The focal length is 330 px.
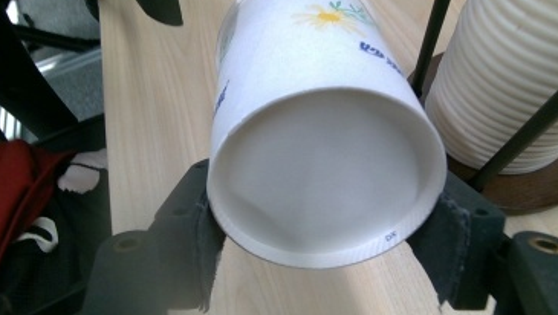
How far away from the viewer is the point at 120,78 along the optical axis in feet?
0.869

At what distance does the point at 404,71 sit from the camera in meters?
0.221

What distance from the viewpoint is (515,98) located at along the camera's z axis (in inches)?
4.84

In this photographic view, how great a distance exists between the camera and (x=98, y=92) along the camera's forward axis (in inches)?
43.81

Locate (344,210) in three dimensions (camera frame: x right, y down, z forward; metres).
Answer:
(0.014, 0.012, 0.072)

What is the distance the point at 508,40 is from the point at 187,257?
0.400ft

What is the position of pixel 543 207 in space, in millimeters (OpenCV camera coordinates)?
(130, 24, 160)

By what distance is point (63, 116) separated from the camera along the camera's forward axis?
1.637ft

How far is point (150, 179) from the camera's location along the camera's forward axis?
21.9cm

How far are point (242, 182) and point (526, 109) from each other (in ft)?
0.395

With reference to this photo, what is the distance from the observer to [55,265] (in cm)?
25.5

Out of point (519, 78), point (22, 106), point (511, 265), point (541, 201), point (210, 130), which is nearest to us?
point (511, 265)

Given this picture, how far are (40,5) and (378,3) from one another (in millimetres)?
1601

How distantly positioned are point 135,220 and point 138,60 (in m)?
0.136

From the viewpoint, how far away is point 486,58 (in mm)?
123

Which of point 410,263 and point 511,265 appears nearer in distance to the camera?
point 511,265

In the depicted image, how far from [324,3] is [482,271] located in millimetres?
71

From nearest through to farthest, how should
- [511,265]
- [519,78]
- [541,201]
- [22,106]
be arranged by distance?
[511,265]
[519,78]
[541,201]
[22,106]

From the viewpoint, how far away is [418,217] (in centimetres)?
7.5

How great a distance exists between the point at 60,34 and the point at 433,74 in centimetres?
146.0

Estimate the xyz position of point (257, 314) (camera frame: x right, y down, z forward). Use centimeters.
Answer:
(-1.1, 8.2, 17.3)

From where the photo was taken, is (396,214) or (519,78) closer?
(396,214)

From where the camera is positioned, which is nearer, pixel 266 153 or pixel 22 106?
pixel 266 153
